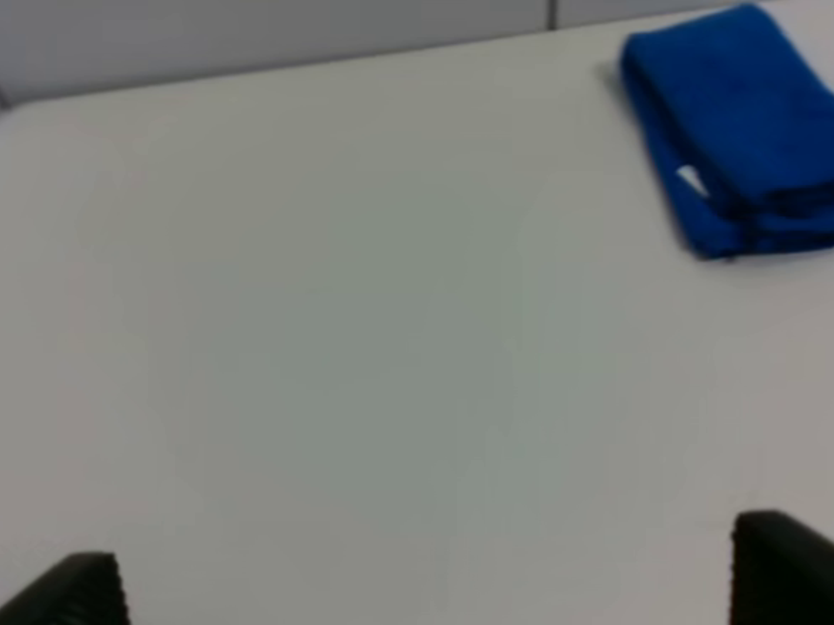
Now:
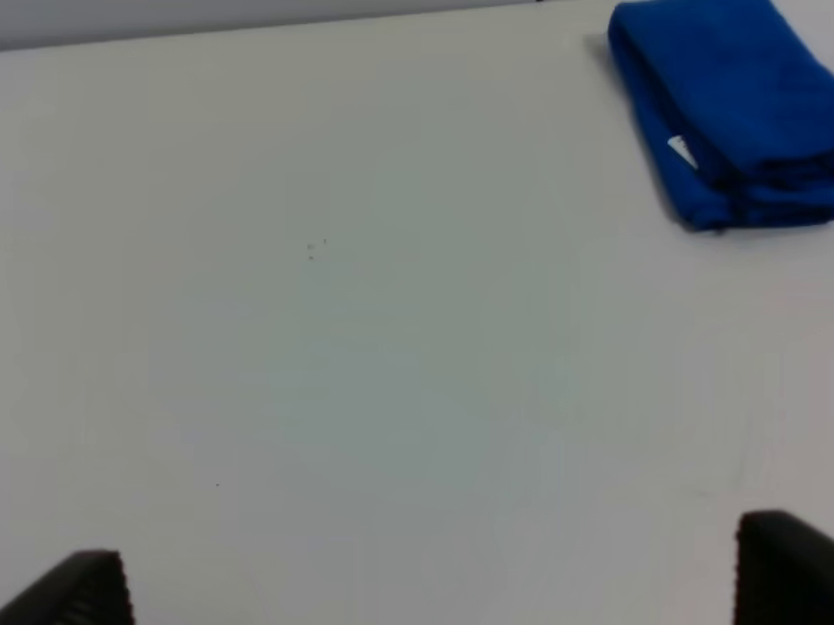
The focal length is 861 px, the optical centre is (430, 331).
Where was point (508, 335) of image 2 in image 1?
[529, 367]
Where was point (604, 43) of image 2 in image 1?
[616, 73]
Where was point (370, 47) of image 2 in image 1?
[390, 84]
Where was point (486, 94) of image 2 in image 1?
[502, 128]
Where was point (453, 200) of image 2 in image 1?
[473, 235]
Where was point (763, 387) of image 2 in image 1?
[773, 413]
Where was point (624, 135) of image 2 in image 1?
[636, 165]
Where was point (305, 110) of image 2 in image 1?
[330, 150]
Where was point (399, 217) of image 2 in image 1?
[422, 253]
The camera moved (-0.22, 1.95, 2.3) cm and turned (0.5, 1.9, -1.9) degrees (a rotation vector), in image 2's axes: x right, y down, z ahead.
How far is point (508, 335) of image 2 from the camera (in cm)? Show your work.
Match in image 1: (529, 367)
Lens distortion: small
Corrected for the turn = (529, 367) rotated by (-0.5, -1.9, 1.9) degrees = (499, 377)
Parallax in y = 377 - 335 = 42 px
Pixels from centre = 377 - 331 = 46 px
Depth = (focal length × move down - pixels from centre × move ahead) / parallax = (861 × 1.95 - 46 × 2.3) / 42 = (1678.95 - 105.8) / 42 = 1573.15 / 42 = 37.5 cm
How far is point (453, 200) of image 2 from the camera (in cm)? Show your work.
Match in image 1: (473, 235)
Lens distortion: small
Corrected for the turn = (473, 235) rotated by (-0.5, -1.9, 1.9) degrees = (447, 244)
Parallax in y = 244 - 200 = 44 px
Pixels from centre = 244 - 331 = -87 px
Depth = (focal length × move down - pixels from centre × move ahead) / parallax = (861 × 1.95 - (-87) × 2.3) / 44 = (1678.95 - (-200.1)) / 44 = 1879.05 / 44 = 42.7 cm
